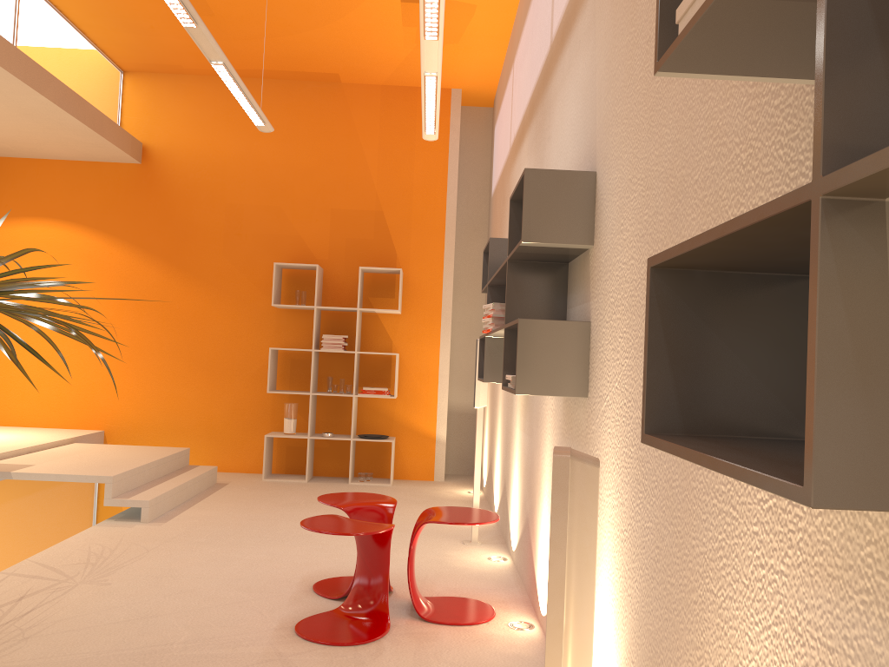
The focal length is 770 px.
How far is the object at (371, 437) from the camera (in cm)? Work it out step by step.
Opposite edges: (357, 436), (388, 437)
Real size ~ 29.4 cm
Size in pixels = sqrt((388 - 357)**2 + (437 - 436)**2) = 31 px
Depth = focal length * real size / size in pixels = 770 * 29.4 / 31 = 730.3 cm
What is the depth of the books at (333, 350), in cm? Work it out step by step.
Opposite edges: (320, 350), (345, 349)
Real size ~ 23.8 cm
Size in pixels = sqrt((345 - 320)**2 + (350 - 349)**2) = 25 px
Depth = focal length * real size / size in pixels = 770 * 23.8 / 25 = 733.0 cm
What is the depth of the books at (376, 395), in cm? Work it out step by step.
Opposite edges: (357, 395), (395, 397)
Real size ~ 35.1 cm
Size in pixels = sqrt((395 - 357)**2 + (397 - 395)**2) = 38 px
Depth = focal length * real size / size in pixels = 770 * 35.1 / 38 = 711.2 cm
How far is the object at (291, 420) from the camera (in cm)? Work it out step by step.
Opposite edges: (291, 403), (290, 433)
Real size ~ 28.8 cm
Size in pixels = sqrt((291 - 290)**2 + (433 - 403)**2) = 30 px
Depth = focal length * real size / size in pixels = 770 * 28.8 / 30 = 739.2 cm
